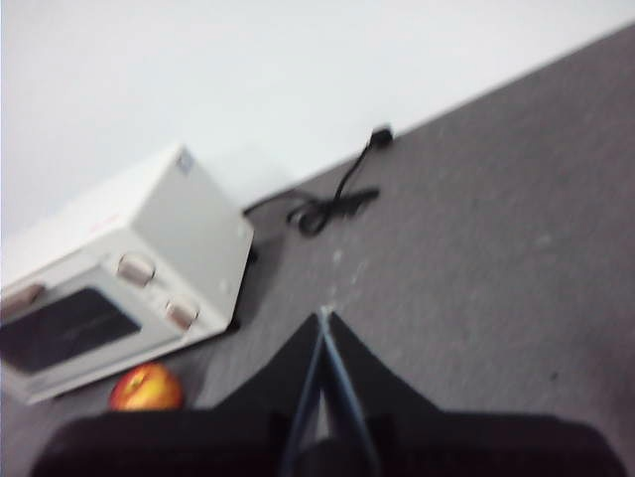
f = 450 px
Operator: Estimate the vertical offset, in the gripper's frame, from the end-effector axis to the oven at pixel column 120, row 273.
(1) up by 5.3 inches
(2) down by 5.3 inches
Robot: (2) down by 5.3 inches
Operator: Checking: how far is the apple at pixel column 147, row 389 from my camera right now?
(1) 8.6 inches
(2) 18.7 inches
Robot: (2) 18.7 inches
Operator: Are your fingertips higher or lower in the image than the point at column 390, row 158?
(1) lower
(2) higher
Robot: (1) lower
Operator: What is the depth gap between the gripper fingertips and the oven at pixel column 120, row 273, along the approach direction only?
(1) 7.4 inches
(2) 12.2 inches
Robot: (2) 12.2 inches
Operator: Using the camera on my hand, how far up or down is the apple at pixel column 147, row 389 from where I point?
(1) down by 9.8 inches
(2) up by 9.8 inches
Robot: (1) down by 9.8 inches
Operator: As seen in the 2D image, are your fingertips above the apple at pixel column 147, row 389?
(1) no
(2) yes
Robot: (2) yes
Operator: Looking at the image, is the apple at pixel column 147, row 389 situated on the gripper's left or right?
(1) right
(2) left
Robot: (2) left
